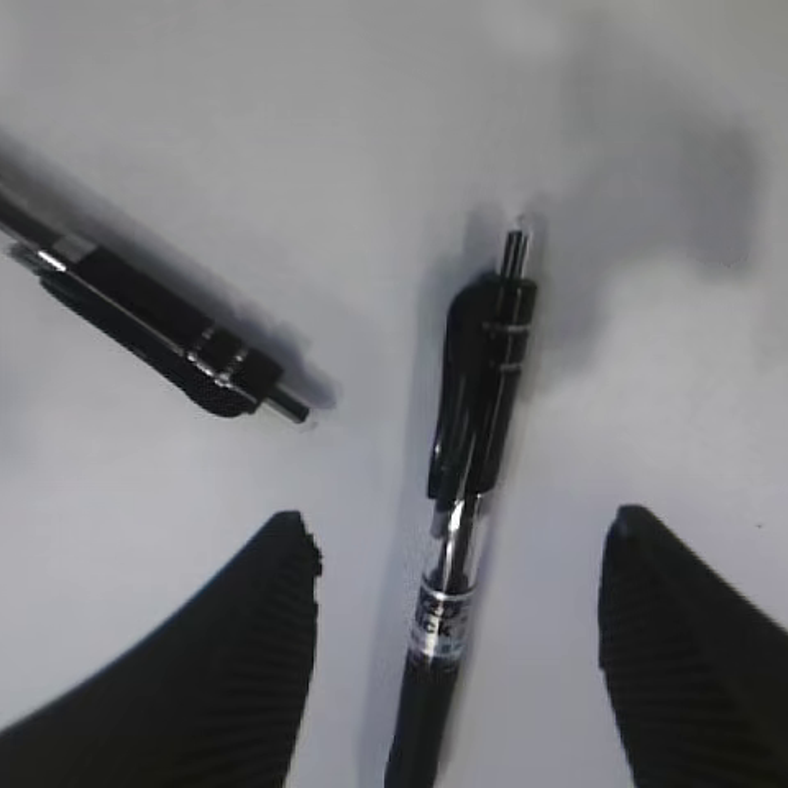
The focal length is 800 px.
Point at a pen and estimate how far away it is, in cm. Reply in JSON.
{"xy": [229, 376], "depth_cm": 15.8}
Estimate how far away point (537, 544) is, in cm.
17.2
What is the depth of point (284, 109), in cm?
15.1
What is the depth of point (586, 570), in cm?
17.3
